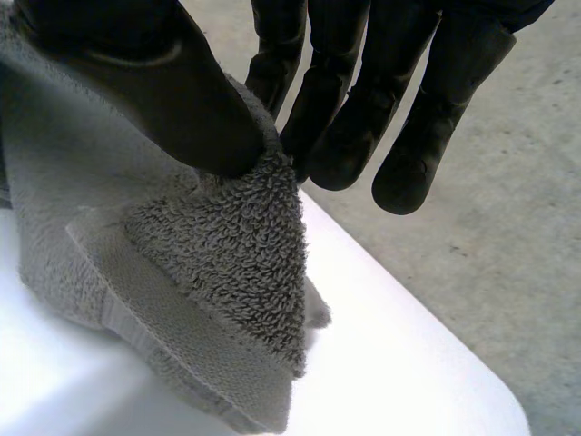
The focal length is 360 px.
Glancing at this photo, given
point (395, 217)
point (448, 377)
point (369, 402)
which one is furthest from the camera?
point (395, 217)

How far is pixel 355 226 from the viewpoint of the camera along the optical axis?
0.641 metres

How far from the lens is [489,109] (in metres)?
0.522

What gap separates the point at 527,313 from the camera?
1.785ft

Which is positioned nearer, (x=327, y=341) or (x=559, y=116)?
(x=327, y=341)

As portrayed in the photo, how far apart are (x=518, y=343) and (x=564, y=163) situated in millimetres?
281

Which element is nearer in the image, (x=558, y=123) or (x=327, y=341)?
(x=327, y=341)

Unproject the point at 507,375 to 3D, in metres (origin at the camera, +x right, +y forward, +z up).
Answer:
(0.356, 0.571, -0.259)

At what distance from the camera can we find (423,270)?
0.603 meters

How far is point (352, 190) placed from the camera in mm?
633

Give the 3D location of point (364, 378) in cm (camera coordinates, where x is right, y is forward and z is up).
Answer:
(8.2, 38.1, -17.5)

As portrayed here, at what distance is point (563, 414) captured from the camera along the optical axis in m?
0.546

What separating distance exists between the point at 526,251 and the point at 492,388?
0.213 m

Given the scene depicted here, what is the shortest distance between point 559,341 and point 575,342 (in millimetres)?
18

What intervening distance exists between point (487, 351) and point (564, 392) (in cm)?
11.3

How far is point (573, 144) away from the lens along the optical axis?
485 millimetres

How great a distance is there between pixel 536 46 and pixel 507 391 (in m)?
0.513

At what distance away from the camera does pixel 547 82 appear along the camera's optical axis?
1.597 feet

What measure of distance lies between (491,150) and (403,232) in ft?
0.602

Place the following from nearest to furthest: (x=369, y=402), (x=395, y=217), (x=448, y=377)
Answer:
(x=369, y=402) → (x=448, y=377) → (x=395, y=217)

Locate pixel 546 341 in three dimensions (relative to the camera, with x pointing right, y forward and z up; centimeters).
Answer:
(39.4, 53.9, -19.3)

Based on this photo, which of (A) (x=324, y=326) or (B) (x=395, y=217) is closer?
(A) (x=324, y=326)

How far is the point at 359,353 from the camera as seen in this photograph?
40.6cm
